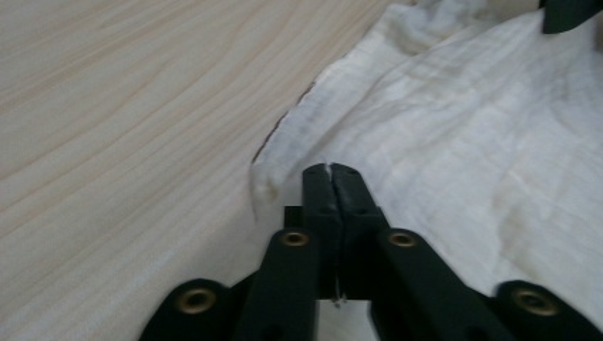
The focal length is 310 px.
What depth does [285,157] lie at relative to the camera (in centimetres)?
14.8

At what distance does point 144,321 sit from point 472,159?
162mm

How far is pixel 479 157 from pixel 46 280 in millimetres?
199

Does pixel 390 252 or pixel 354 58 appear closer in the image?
pixel 390 252

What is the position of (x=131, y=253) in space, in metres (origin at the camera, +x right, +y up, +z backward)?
(-0.069, -0.034, -0.124)

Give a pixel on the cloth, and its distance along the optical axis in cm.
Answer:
(461, 142), 15.3 cm

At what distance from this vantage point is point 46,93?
0.155 m

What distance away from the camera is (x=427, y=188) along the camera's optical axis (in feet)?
0.445

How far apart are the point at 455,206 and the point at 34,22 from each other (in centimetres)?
25.1

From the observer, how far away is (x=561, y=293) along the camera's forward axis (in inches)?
5.38

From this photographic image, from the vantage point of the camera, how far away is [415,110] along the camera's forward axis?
14.5 cm

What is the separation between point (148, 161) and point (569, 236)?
0.207 metres

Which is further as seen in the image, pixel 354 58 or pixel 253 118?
pixel 354 58

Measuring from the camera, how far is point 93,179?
0.448ft

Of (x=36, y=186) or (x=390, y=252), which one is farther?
(x=36, y=186)

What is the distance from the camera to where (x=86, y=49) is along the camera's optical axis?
17.1cm

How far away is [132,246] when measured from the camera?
12.5 cm

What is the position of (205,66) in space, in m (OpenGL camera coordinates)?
(-0.055, 0.060, -0.175)
